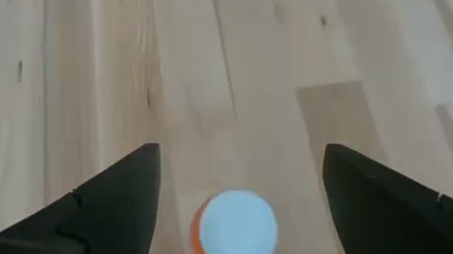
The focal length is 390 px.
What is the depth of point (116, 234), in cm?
6.7
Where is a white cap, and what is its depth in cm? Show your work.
Position in the image: (238, 221)
Opposite edges: (199, 232), (277, 232)
Size in pixels = 277 - 199 = 78 px
Real size ≈ 2.6 cm
Distance from the camera = focal length * real size / size in pixels = 390 * 2.6 / 78 = 13.0 cm
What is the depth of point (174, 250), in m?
0.222
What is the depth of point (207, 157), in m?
0.243
